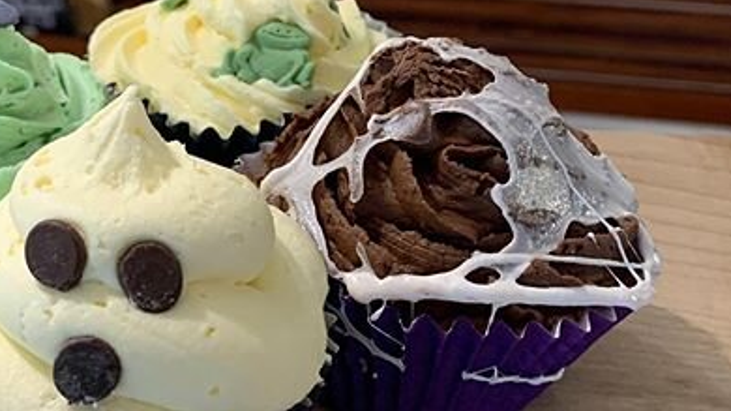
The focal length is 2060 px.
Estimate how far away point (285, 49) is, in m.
0.477
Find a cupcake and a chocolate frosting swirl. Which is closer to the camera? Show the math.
Cupcake: pixel (119, 372), depth ≈ 36.2 cm
Chocolate frosting swirl: pixel (439, 190), depth ≈ 41.2 cm
Depths: 36.2 < 41.2
Closer to the camera: cupcake
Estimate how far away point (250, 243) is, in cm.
36.9
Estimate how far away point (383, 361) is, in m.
0.419
